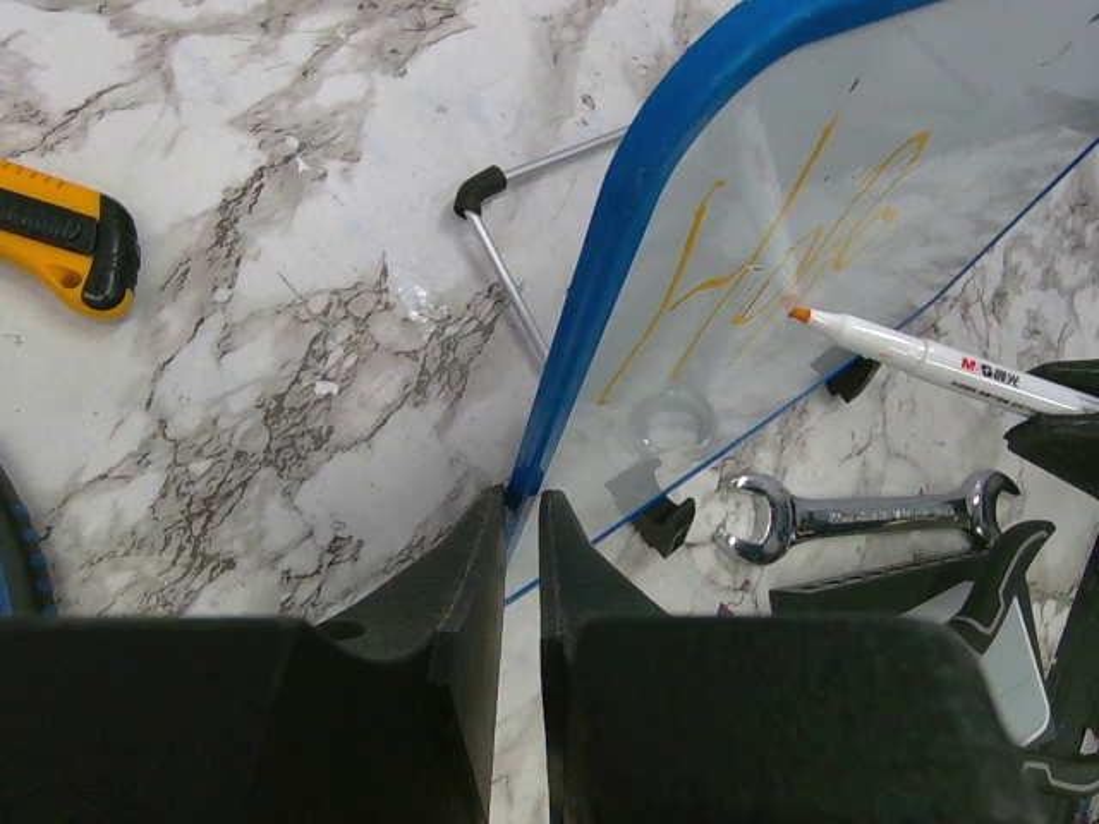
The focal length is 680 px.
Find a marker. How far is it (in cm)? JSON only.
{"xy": [1020, 393], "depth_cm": 16.4}
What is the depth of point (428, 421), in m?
0.257
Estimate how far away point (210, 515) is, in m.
0.221
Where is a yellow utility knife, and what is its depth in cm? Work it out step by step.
Position in the image: (66, 232)
Opposite edges: (48, 284), (81, 188)
Size in the image = sqrt((81 - 48)^2 + (284 - 188)^2) = 102 px
Actual size ≈ 3.1 cm
Depth = focal length * actual size / size in the image = 680 * 3.1 / 102 = 20.7 cm
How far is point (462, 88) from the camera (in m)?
0.288
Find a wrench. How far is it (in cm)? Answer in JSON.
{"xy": [792, 519], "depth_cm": 31.4}
